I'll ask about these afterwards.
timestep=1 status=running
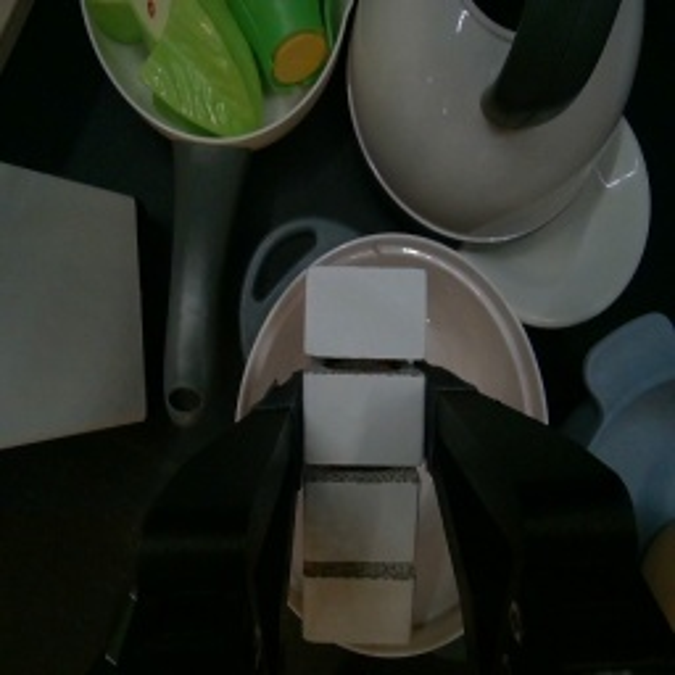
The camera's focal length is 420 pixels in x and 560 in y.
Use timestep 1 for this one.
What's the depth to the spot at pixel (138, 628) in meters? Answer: 0.068 metres
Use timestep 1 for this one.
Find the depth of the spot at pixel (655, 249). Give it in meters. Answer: 0.207 metres
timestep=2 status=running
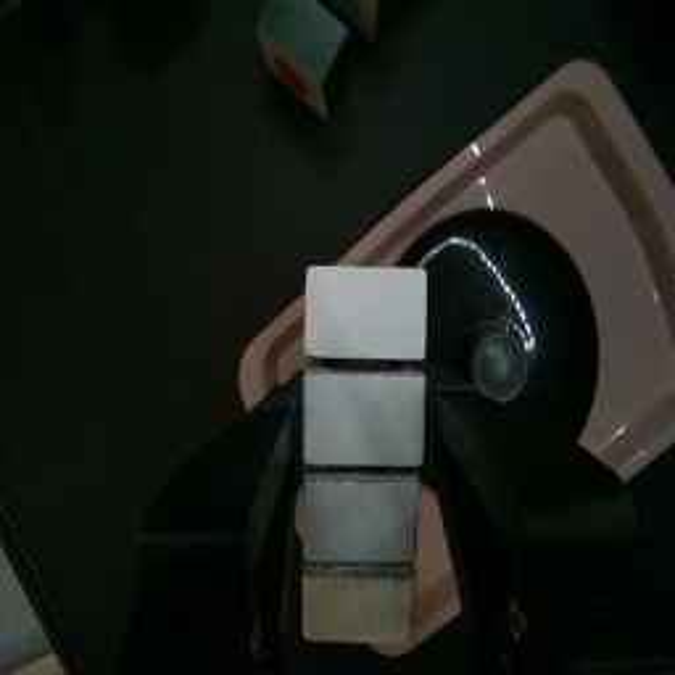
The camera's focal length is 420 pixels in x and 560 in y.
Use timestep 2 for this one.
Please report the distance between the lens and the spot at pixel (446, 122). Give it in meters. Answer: 0.223 metres
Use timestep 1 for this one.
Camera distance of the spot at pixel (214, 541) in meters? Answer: 0.071 metres
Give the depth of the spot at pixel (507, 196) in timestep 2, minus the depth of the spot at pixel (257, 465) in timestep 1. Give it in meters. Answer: 0.134 metres
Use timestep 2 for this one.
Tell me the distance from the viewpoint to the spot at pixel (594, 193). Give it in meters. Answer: 0.220 metres
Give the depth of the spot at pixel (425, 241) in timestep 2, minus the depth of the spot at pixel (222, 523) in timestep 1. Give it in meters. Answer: 0.151 metres
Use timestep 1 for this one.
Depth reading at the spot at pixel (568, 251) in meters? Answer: 0.203 metres
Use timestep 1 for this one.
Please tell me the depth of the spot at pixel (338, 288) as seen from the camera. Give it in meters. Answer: 0.115 metres
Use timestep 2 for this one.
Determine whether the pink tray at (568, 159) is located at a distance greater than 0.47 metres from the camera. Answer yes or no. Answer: No
